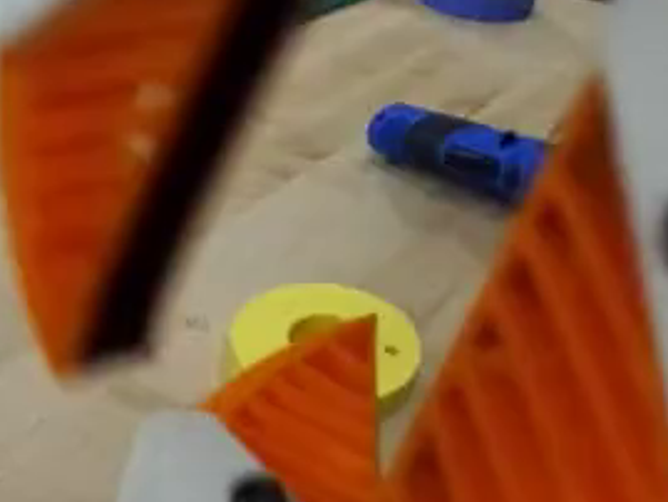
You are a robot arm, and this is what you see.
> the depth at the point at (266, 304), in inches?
Approx. 17 in.
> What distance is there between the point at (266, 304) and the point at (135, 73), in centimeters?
Approx. 29 cm.
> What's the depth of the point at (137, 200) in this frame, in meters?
Approx. 0.16 m.
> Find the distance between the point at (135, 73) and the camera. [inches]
Approx. 6 in.
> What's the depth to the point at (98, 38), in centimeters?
Approx. 16 cm.
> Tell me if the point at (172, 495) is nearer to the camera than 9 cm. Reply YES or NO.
NO.
